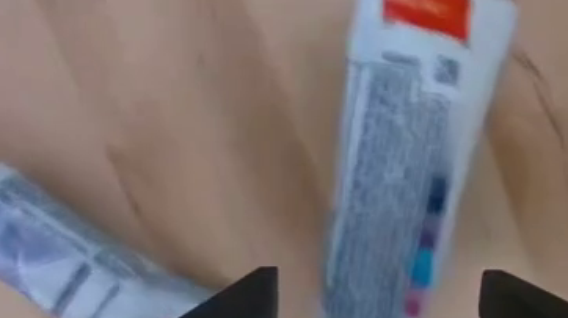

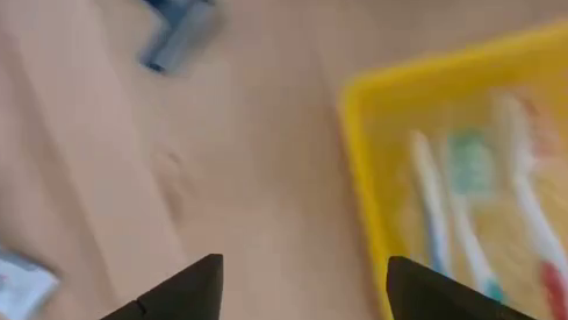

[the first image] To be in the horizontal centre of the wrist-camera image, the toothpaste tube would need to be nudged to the left.
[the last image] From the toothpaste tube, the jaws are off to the right as seen in the photo.
